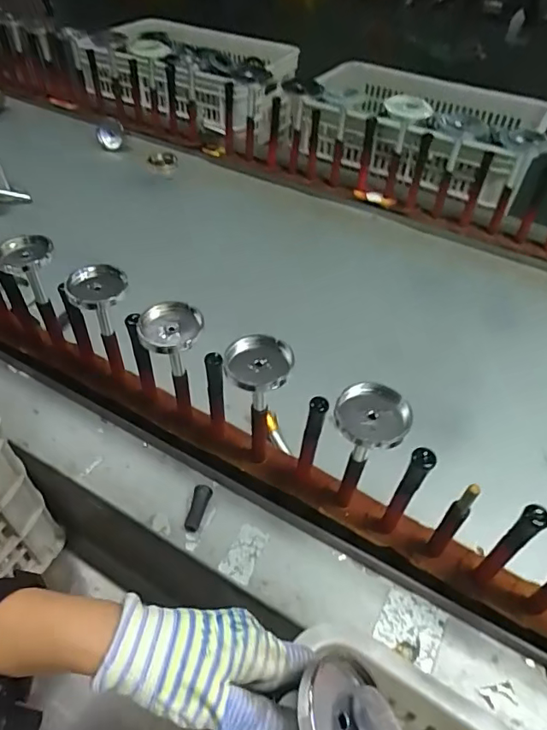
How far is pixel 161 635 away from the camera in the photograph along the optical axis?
0.291m

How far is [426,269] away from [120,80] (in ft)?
3.720

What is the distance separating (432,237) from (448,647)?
812 mm

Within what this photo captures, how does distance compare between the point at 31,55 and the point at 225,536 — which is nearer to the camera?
the point at 225,536

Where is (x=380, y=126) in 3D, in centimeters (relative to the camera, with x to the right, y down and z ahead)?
(23.5, -52.4, 113.2)

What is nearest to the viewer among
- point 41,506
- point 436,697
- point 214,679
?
point 214,679

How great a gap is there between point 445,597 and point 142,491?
0.343m

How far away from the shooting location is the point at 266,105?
151.7cm

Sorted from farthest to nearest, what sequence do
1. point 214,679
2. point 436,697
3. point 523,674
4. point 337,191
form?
point 337,191 > point 523,674 > point 436,697 > point 214,679

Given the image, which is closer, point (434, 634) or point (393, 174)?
point (434, 634)

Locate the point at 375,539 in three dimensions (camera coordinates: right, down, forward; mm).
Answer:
(107, 183, 535)

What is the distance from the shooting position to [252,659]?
0.288 m

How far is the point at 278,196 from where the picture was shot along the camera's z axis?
3.898ft

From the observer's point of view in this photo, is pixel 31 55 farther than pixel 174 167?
Yes

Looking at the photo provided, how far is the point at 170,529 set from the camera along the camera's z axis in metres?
0.550

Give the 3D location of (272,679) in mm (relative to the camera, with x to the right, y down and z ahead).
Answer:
(-1, 182, 292)

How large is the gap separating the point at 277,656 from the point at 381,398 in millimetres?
232

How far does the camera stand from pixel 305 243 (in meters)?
1.283

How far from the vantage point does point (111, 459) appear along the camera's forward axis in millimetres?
617

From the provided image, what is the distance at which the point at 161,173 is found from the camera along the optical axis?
1213 mm

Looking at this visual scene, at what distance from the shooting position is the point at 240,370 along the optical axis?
1.554 ft

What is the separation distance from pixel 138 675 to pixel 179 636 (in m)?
0.029

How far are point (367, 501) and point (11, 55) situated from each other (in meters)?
1.609
